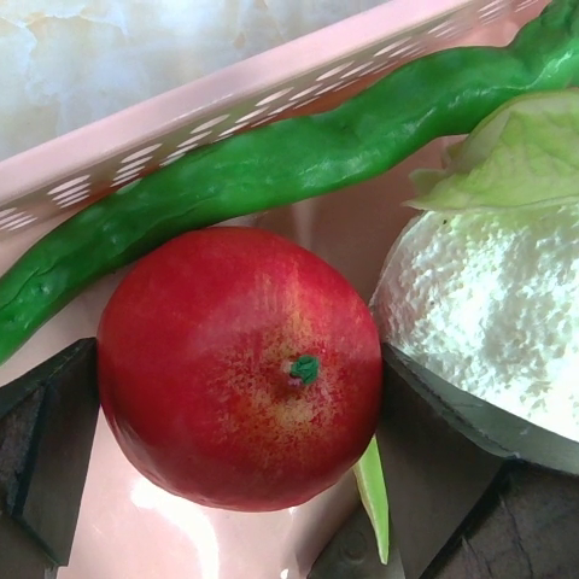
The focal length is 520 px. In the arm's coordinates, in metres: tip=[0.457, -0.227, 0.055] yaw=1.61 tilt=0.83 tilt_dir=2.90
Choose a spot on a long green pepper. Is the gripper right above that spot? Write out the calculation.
Long green pepper: pixel (308, 156)
Spot straight below the gripper: (232, 357)
Offset right in the image ≈ 0.016 m
Offset up in the image ≈ 0.054 m
Image right, in the arm's axes = (cos(yaw), sin(yaw)) = (cos(1.61), sin(1.61)) = (-0.039, 0.999)
Image up, in the arm's axes = (-sin(yaw), cos(yaw)) = (-0.999, -0.039)
Move = offset right * image right + offset up * image up = 0.016 * (-0.039, 0.999) + 0.054 * (-0.999, -0.039) = (-0.055, 0.014) m
Target = tip + move = (0.457, -0.227) + (-0.055, 0.014) = (0.402, -0.213) m
Distance to move = sqrt((-0.055)^2 + 0.014^2) = 0.057 m
Lined up (within 0.02 m)? 0.057 >= 0.02, so no
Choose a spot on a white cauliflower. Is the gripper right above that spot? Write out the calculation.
White cauliflower: pixel (553, 304)
Spot straight below the gripper: (232, 357)
Offset right in the image ≈ 0.058 m
Offset up in the image ≈ 0.019 m
Image right, in the arm's axes = (cos(yaw), sin(yaw)) = (cos(1.61), sin(1.61)) = (-0.039, 0.999)
Image up, in the arm's axes = (-sin(yaw), cos(yaw)) = (-0.999, -0.039)
Move = offset right * image right + offset up * image up = 0.058 * (-0.039, 0.999) + 0.019 * (-0.999, -0.039) = (-0.021, 0.057) m
Target = tip + move = (0.457, -0.227) + (-0.021, 0.057) = (0.436, -0.170) m
Distance to move = sqrt((-0.021)^2 + 0.057^2) = 0.061 m
Lined up (within 0.02 m)? 0.061 >= 0.02, so no
